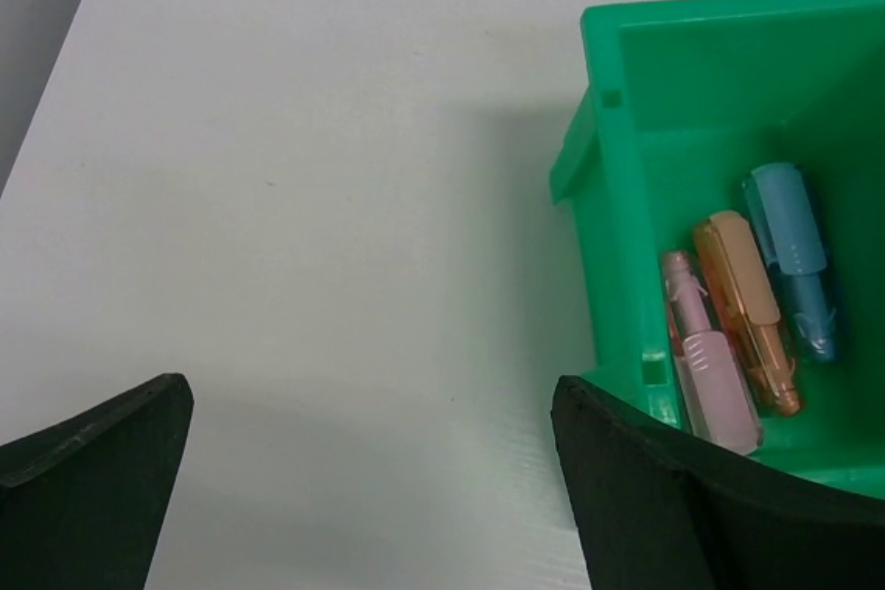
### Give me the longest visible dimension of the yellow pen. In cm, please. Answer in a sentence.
The real-world length of the yellow pen comes to approximately 8.3 centimeters.

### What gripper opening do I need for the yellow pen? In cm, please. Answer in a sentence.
The yellow pen is approximately 2.1 centimeters in width.

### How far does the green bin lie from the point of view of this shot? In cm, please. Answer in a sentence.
Along the camera's viewing axis, the green bin is 23.9 centimeters out.

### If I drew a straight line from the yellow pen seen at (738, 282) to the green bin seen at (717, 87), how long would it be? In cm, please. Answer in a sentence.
The distance separating the yellow pen seen at (738, 282) and the green bin seen at (717, 87) is roughly 7.8 centimeters.

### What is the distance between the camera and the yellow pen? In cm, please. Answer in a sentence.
The yellow pen appears at a camera distance of 24.0 centimeters.

